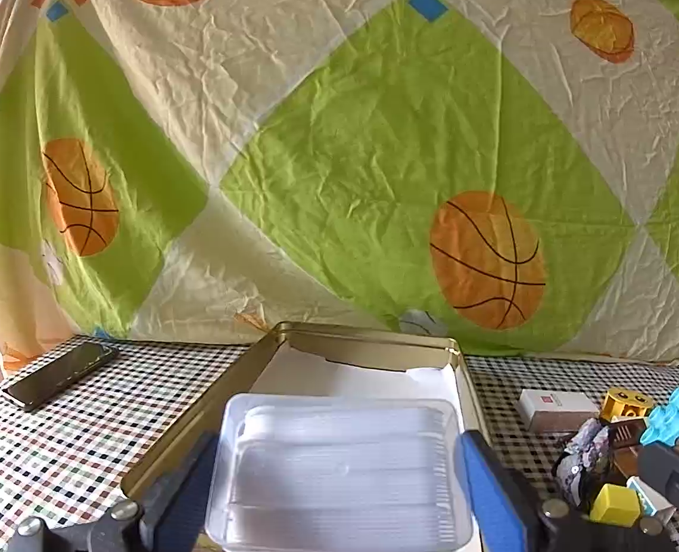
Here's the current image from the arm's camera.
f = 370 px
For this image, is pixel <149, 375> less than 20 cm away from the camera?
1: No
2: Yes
1
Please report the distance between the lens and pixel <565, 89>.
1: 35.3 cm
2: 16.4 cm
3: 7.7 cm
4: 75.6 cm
1
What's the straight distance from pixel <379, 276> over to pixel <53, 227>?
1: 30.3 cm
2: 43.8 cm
2
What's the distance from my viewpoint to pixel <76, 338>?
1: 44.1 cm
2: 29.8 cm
1
